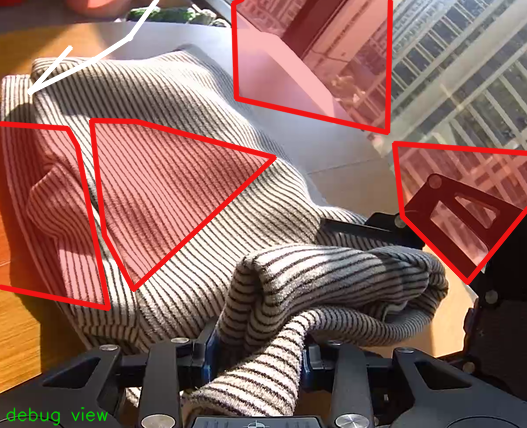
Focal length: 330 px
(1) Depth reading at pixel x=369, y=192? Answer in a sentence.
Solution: Pixel x=369, y=192 sits about 12.7 in away.
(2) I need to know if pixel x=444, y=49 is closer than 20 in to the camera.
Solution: no
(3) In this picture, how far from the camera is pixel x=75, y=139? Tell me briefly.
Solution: Depth: 5.8 in.
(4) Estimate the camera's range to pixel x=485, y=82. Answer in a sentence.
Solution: It's about 27.5 in away.
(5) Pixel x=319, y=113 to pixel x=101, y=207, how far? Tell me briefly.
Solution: Around 11.2 in.
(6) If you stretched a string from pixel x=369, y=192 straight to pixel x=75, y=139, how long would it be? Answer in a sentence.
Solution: The distance is about 10.5 in.
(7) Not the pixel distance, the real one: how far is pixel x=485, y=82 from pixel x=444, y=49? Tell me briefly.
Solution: ~5.7 in
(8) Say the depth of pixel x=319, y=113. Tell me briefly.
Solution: 14.2 in from the camera.
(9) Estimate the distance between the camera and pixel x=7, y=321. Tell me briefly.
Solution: Roughly 4.6 in from the viewpoint.
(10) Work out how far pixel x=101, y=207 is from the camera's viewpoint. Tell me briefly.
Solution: Maybe 5.5 in.
